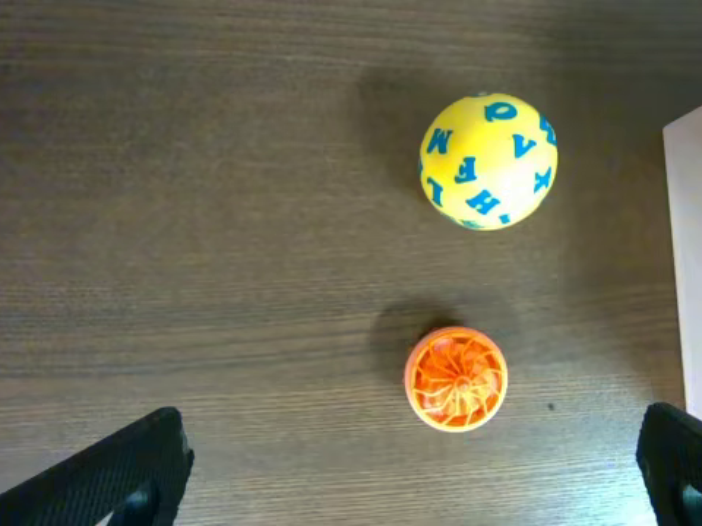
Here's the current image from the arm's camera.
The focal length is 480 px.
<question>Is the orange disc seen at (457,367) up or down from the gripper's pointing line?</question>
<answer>For pointing at the orange disc seen at (457,367), the required vertical shift in the end effector's frame is down.</answer>
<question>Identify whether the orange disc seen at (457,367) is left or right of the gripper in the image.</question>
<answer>Going by the photo, right.</answer>
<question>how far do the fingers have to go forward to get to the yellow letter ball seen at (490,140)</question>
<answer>Close to 13.6 cm.</answer>
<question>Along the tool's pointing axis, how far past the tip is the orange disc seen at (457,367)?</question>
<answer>11.6 cm ahead.</answer>
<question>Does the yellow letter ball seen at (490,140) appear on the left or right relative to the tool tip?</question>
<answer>Should be right.</answer>
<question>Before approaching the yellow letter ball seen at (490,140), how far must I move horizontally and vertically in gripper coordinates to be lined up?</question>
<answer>You'd move 3.2 cm to the right and 3.0 cm up.</answer>
